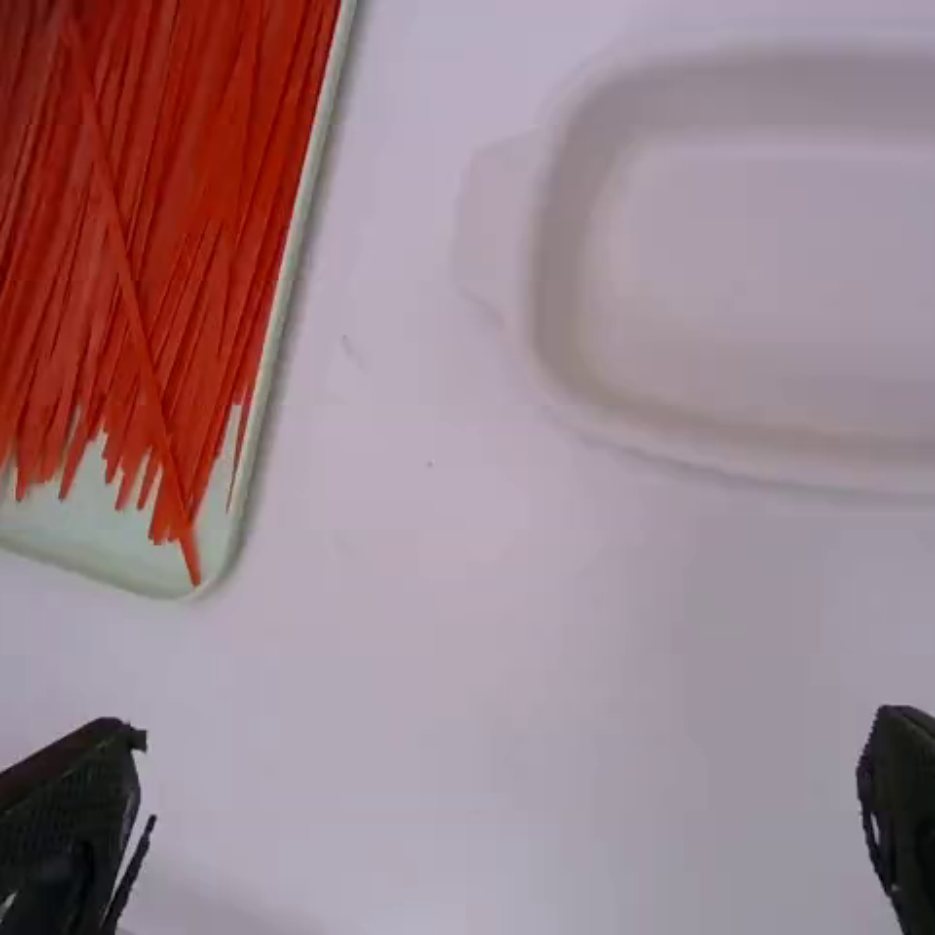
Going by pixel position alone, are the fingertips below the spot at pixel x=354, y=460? yes
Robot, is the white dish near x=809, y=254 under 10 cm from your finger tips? no
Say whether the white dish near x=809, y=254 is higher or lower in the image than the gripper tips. higher
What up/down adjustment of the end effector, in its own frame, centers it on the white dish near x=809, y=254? up by 2.4 cm
